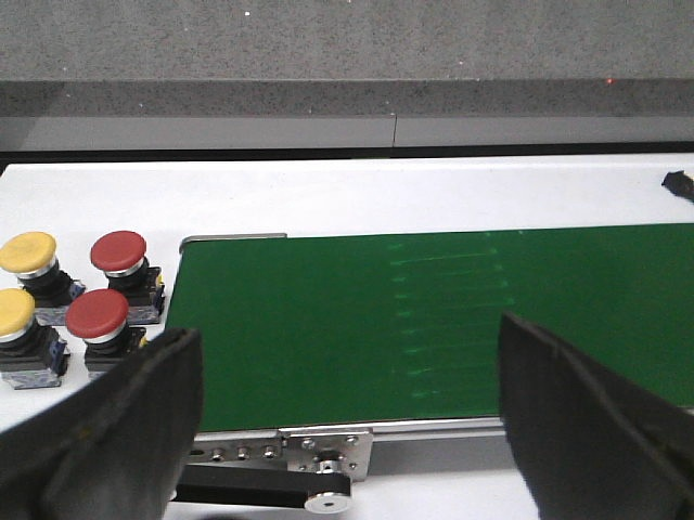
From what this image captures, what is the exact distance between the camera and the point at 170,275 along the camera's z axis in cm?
45.9

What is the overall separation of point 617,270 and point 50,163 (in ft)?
1.82

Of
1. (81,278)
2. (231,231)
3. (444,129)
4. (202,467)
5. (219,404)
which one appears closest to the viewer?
(202,467)

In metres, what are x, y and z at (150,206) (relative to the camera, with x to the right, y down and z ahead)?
(-0.193, -0.029, 0.520)

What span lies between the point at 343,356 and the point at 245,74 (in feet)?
1.03

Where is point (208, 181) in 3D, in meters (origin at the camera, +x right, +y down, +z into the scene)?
(-0.144, -0.056, 0.550)

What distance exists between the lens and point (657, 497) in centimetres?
6.7

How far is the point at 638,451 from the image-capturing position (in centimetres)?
7.1

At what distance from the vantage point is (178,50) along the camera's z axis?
0.55 m

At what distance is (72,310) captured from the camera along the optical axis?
34.1 cm

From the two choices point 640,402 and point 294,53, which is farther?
point 294,53

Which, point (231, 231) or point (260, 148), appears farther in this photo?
point (260, 148)

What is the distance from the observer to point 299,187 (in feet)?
1.79

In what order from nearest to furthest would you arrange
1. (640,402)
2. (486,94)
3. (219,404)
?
(640,402) → (219,404) → (486,94)

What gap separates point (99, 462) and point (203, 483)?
23.5 cm

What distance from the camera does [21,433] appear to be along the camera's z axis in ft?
0.23

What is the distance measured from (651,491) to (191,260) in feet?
1.15

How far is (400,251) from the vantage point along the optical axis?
0.39 m

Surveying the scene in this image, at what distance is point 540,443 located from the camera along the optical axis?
0.318 ft

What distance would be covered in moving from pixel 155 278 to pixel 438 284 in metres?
0.21

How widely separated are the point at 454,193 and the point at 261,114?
0.21 m

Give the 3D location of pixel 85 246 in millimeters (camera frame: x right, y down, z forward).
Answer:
(-237, 9, 482)

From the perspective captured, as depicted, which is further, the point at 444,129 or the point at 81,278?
the point at 444,129
